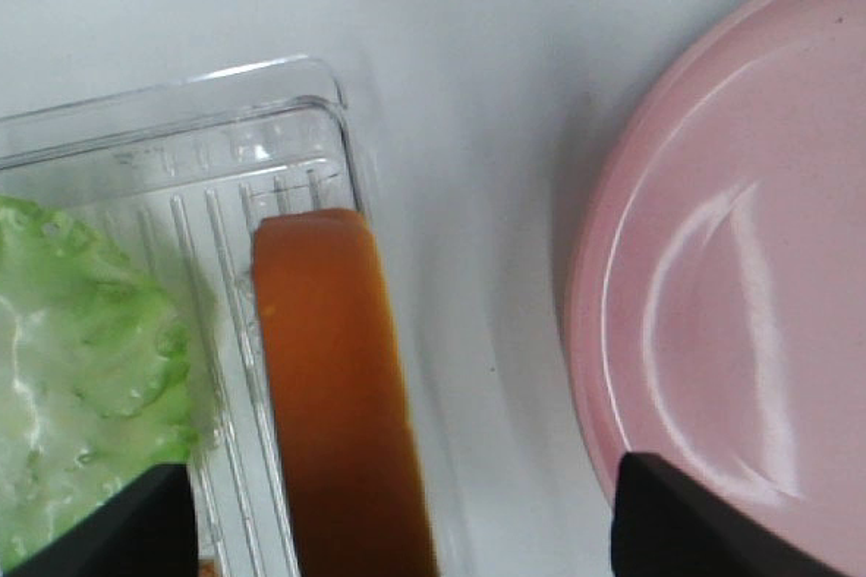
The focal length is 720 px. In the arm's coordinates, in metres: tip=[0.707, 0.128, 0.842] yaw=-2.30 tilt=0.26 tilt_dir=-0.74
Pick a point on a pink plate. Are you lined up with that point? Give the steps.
Pink plate: pixel (723, 322)
Where the gripper would land: (398, 509)
Error right in the picture: about 0.103 m
Error up in the picture: about 0.022 m
Picture right, in the arm's axes = (cos(yaw), sin(yaw)) = (cos(-2.30), sin(-2.30)) = (-0.666, -0.746)
Picture up, in the arm's axes = (-sin(yaw), cos(yaw)) = (0.746, -0.666)
Move = error right * picture right + error up * picture up = 0.103 * (-0.666, -0.746) + 0.022 * (0.746, -0.666) = (-0.052, -0.091) m
Target = tip + move = (0.707, 0.128) + (-0.052, -0.091) = (0.655, 0.037) m
Distance to move = sqrt((-0.052)^2 + (-0.091)^2) = 0.105 m
Lined up (within 0.02 m)? 0.105 >= 0.02, so no
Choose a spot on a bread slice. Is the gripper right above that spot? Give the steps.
Bread slice: pixel (350, 484)
Where the gripper would land: (398, 509)
Error right in the picture: about -0.006 m
Error up in the picture: about 0.013 m
Picture right, in the arm's axes = (cos(yaw), sin(yaw)) = (cos(-2.30), sin(-2.30)) = (-0.666, -0.746)
Picture up, in the arm's axes = (-sin(yaw), cos(yaw)) = (0.746, -0.666)
Move = error right * picture right + error up * picture up = -0.006 * (-0.666, -0.746) + 0.013 * (0.746, -0.666) = (0.014, -0.004) m
Target = tip + move = (0.707, 0.128) + (0.014, -0.004) = (0.721, 0.124) m
Distance to move = sqrt(0.014^2 + (-0.004)^2) = 0.015 m
Lined up (within 0.02 m)? 0.015 < 0.02, so yes
